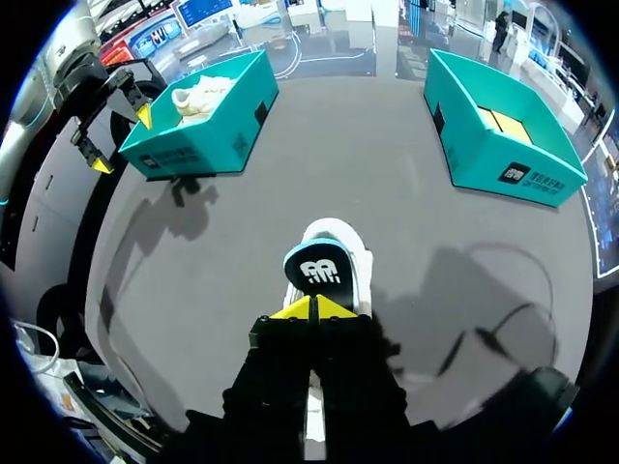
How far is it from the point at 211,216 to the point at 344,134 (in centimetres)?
30.3

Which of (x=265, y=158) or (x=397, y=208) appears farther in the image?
(x=265, y=158)

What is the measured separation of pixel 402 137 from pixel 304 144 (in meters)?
0.20

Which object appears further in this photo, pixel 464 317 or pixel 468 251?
pixel 468 251

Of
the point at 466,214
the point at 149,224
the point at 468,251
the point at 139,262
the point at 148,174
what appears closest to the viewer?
the point at 468,251

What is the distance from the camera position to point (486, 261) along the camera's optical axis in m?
0.24

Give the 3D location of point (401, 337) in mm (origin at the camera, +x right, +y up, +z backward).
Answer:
(119, -156, -228)

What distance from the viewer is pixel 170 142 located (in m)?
0.30

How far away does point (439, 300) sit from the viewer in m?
0.24

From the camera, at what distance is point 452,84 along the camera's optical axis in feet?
0.77

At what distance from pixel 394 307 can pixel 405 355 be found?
73 millimetres

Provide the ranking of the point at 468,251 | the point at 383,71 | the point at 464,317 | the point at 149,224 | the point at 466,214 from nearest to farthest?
1. the point at 464,317
2. the point at 468,251
3. the point at 466,214
4. the point at 149,224
5. the point at 383,71

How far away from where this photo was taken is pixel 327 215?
1.038 feet

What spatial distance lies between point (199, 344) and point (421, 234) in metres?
0.40

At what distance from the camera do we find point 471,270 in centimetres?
24.1

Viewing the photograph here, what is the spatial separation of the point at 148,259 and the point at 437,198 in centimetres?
59.1

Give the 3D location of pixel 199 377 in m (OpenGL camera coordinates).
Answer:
(-0.196, -0.266, -0.236)

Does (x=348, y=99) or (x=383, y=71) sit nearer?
(x=348, y=99)

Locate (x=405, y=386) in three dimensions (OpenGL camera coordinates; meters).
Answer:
(0.127, -0.227, -0.195)

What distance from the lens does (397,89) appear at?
0.42 metres

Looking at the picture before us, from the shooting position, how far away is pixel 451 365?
19.1cm

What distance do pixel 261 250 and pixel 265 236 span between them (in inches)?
0.95

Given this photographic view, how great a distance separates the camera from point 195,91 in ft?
1.30
